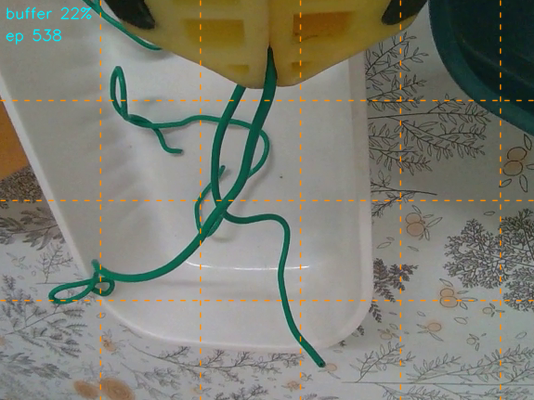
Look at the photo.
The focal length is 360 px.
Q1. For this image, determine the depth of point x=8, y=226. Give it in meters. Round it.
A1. 0.31 meters

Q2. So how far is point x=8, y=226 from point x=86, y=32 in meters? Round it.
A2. 0.19 meters

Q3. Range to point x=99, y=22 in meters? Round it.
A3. 0.21 meters

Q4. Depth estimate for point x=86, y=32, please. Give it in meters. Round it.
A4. 0.21 meters

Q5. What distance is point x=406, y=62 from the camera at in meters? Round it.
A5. 0.18 meters

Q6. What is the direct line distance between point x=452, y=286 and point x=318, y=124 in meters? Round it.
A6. 0.14 meters

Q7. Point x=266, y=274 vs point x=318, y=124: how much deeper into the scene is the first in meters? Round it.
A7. 0.05 meters

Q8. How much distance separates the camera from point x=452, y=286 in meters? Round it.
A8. 0.23 meters

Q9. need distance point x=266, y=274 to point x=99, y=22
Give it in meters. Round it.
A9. 0.19 meters

